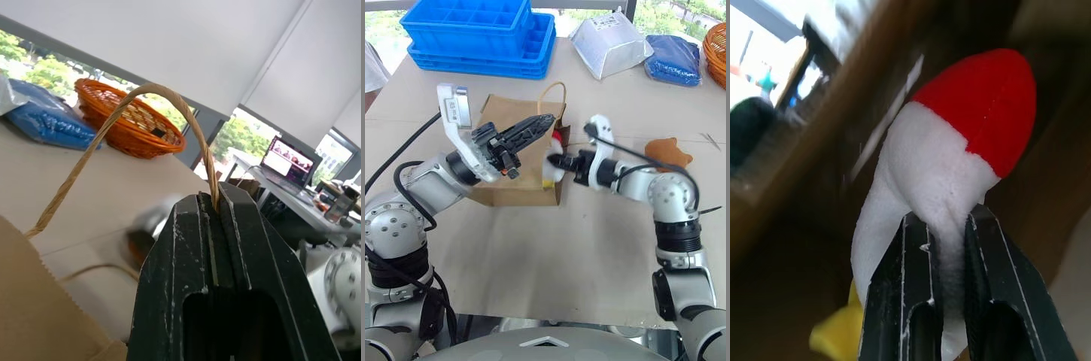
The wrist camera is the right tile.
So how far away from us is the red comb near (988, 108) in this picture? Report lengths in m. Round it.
Approximately 0.08 m
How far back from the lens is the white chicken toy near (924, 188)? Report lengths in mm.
Approximately 77 mm
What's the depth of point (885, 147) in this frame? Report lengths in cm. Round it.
Approximately 10 cm
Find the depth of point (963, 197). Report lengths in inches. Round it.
Approximately 3 in
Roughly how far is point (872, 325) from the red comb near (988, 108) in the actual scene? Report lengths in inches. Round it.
Approximately 2 in
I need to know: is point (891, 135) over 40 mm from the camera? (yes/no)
Yes
